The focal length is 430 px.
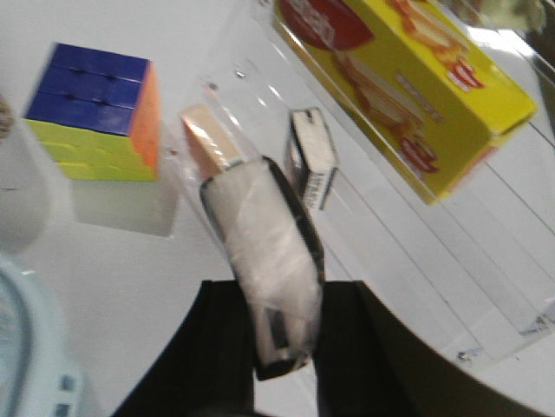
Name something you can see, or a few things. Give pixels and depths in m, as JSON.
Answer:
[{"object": "colour cube", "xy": [91, 112], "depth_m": 0.370}, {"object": "yellow nabati box", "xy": [407, 86], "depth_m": 0.265}, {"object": "tissue", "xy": [264, 235], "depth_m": 0.108}, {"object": "small black-and-white box", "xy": [312, 157], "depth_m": 0.311}]

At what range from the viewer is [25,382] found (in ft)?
0.644

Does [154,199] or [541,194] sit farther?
[541,194]

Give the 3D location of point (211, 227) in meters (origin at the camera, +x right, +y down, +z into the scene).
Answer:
(-0.065, 0.029, 0.437)

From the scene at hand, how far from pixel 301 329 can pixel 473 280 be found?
1.313ft

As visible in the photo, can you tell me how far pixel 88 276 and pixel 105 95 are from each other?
6.57 inches

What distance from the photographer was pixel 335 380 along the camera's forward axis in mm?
84

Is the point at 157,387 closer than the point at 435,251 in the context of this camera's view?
Yes

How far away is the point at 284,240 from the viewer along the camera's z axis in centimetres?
10.8

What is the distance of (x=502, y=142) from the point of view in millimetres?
245

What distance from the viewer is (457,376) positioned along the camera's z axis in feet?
0.256

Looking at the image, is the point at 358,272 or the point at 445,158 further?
the point at 358,272

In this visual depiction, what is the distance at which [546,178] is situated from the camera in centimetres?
51.1

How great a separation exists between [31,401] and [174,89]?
1.237 feet

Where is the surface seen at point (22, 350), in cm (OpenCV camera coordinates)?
(-11.9, 7.2, 20.3)

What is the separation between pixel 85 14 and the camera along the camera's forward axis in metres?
0.542

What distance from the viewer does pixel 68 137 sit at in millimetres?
379

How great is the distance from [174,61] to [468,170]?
382mm
